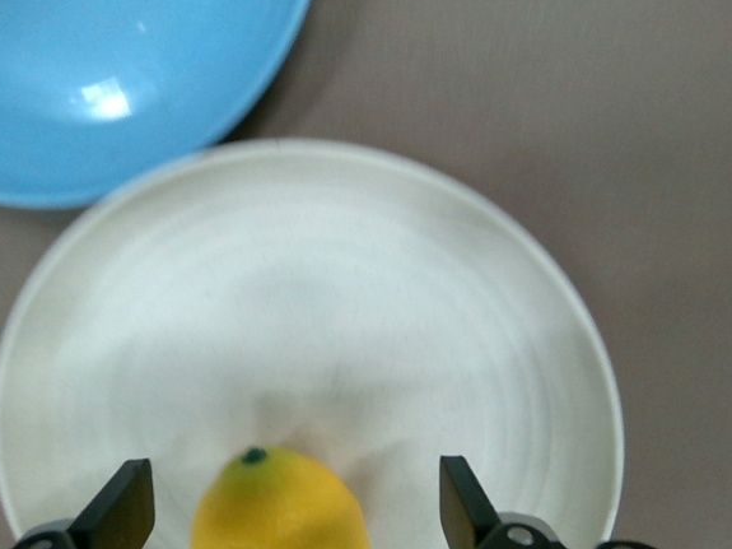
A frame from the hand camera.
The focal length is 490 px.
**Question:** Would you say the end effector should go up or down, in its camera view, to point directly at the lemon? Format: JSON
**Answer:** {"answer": "down"}

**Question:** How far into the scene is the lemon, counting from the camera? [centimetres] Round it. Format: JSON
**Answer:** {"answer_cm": 15}

